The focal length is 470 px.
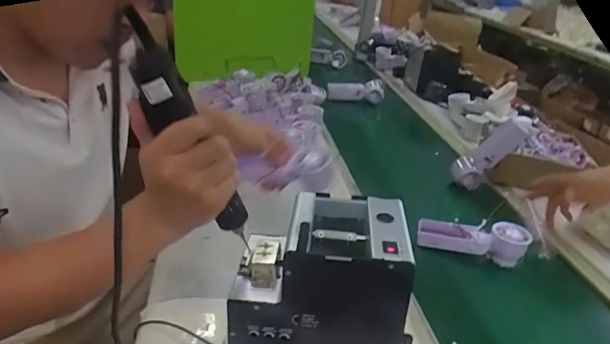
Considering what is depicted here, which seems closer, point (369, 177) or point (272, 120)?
point (272, 120)

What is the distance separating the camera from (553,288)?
0.704 metres

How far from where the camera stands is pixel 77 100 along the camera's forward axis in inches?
26.88

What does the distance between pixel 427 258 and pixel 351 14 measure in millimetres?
1824

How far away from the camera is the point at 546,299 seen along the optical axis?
0.686 m

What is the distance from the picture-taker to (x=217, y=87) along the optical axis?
1234 mm

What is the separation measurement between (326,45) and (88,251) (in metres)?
1.809

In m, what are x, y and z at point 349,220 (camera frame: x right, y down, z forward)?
(0.052, 0.058, 0.559)

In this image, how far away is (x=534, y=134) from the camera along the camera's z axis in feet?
3.362

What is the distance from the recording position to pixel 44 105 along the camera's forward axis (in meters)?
0.565

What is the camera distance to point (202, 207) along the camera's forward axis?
435 millimetres

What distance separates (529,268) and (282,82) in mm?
775

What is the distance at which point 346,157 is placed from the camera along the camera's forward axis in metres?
1.467

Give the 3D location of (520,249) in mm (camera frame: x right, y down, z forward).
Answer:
(331, 119, 724)

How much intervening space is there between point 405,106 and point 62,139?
38.07 inches

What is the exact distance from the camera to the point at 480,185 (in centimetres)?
95.4

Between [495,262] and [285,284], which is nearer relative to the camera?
[285,284]

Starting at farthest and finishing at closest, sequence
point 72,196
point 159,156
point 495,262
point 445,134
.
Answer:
point 445,134, point 495,262, point 72,196, point 159,156

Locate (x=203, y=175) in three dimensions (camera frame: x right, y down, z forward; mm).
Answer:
(-92, 3, 424)

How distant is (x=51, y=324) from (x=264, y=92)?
63.3 centimetres

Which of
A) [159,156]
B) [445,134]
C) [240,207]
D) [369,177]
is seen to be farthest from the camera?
[369,177]

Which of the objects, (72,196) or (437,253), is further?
(437,253)

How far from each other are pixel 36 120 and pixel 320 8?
2.254 meters
